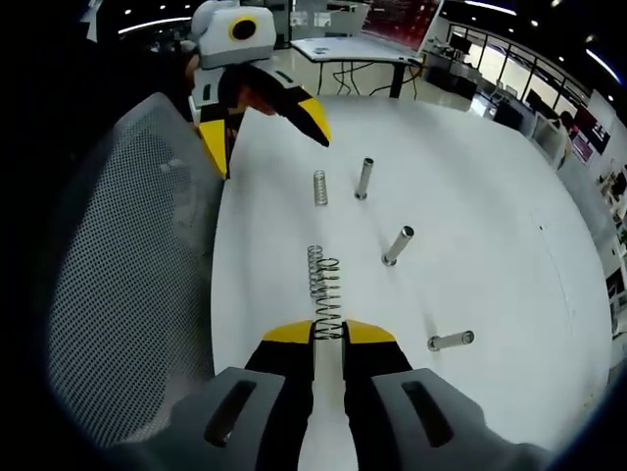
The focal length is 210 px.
How far is pixel (399, 256) from pixel (243, 328) (cm)? A rough figure will do. Tell me briefly. The segment joining pixel (399, 256) and pixel (243, 328) has a length of 18 cm.
i need the depth for pixel (169, 244)
[cm] A rough figure will do. Tell me briefly. The camera sees pixel (169, 244) at a depth of 19 cm.
how far apart pixel (483, 216) and pixel (169, 244)
[cm] A rough figure will do. Tell me briefly. The straight-line distance between pixel (483, 216) and pixel (169, 244) is 44 cm.
